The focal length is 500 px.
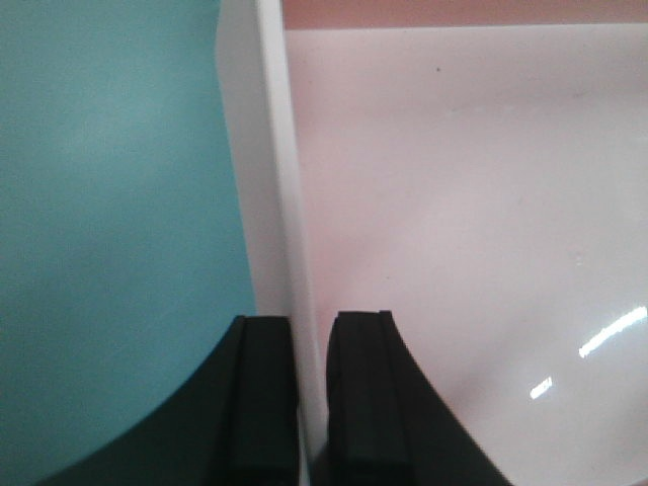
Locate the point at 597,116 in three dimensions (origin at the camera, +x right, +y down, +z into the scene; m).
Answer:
(0.133, -0.048, 0.236)

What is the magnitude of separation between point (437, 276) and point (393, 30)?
0.355 ft

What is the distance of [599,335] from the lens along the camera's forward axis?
9.12 inches

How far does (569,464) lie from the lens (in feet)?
0.744

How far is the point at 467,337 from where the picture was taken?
218 millimetres

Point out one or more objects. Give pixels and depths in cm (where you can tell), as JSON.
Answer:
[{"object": "teal floor", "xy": [102, 203]}, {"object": "pink bin", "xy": [456, 203], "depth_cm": 21.9}]

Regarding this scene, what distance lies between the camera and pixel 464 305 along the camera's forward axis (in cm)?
21.8

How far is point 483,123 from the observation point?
0.223m

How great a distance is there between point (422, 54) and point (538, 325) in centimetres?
13.1

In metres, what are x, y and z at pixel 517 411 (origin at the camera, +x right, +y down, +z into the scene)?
(0.089, 0.084, 0.221)

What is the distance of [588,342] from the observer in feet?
0.756

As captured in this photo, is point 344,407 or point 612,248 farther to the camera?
point 612,248

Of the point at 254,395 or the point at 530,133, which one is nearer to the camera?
the point at 254,395

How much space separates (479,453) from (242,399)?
0.120 ft

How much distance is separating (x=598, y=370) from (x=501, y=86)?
0.449ft

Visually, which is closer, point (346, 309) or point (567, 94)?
point (346, 309)

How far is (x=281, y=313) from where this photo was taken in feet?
0.403

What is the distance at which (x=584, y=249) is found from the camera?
232 mm
